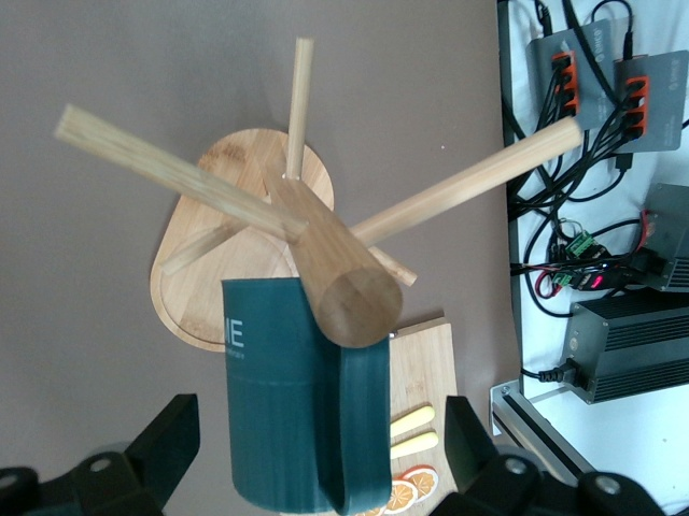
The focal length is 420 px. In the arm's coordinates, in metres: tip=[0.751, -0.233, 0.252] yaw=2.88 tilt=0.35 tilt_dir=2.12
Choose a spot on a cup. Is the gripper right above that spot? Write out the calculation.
Cup: pixel (307, 397)
Spot straight below the gripper: (321, 420)
Error right in the picture ≈ -0.005 m
Error up in the picture ≈ 0.015 m
Picture right, in the arm's axes = (cos(yaw), sin(yaw)) = (cos(2.88), sin(2.88)) = (-0.966, 0.259)
Picture up, in the arm's axes = (-sin(yaw), cos(yaw)) = (-0.259, -0.966)
Move = error right × picture right + error up × picture up = -0.005 × (-0.966, 0.259) + 0.015 × (-0.259, -0.966) = (0.001, -0.016) m
Goal = tip + move = (0.751, -0.233) + (0.001, -0.016) = (0.752, -0.249) m
Distance to move = √(0.001² + (-0.016)²) = 0.016 m
Lined up (within 0.02 m)? 0.016 < 0.02, so yes
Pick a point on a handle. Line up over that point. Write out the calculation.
Handle: pixel (424, 441)
Spot straight below the gripper: (321, 420)
Error right in the picture ≈ 0.163 m
Error up in the picture ≈ -0.253 m
Picture right, in the arm's axes = (cos(yaw), sin(yaw)) = (cos(2.88), sin(2.88)) = (-0.966, 0.259)
Picture up, in the arm's axes = (-sin(yaw), cos(yaw)) = (-0.259, -0.966)
Move = error right × picture right + error up × picture up = 0.163 × (-0.966, 0.259) + (-0.253) × (-0.259, -0.966) = (-0.092, 0.287) m
Goal = tip + move = (0.751, -0.233) + (-0.092, 0.287) = (0.659, 0.054) m
Distance to move = √((-0.092)² + 0.287²) = 0.301 m
Lined up to begin with (within 0.02 m)? 0.301 ≥ 0.02, so no
